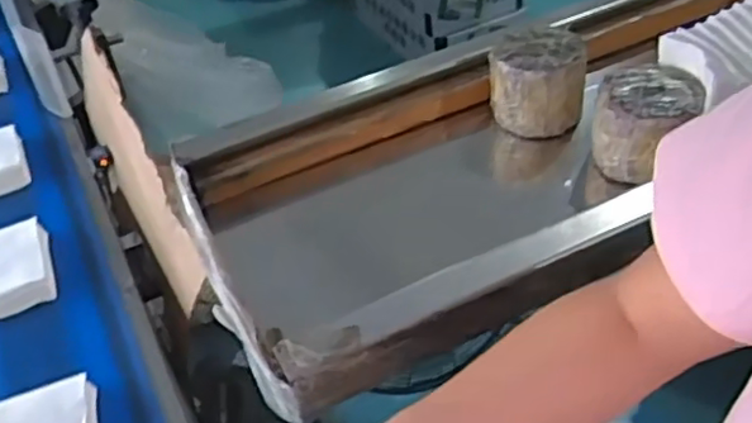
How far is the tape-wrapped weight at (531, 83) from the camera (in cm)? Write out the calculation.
Edges: (537, 27), (537, 139)
Physical size: about 11.0 cm
Size in pixels = 139 - 27 = 112 px
Focal length: about 760 px
Distance from the camera = focal length * physical size / size in pixels = 760 * 11.0 / 112 = 74.6 cm
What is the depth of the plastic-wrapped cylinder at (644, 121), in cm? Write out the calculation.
Edges: (645, 63), (645, 182)
Physical size: about 10.6 cm
Size in pixels = 182 - 63 = 119 px
Distance from the camera = focal length * physical size / size in pixels = 760 * 10.6 / 119 = 67.7 cm
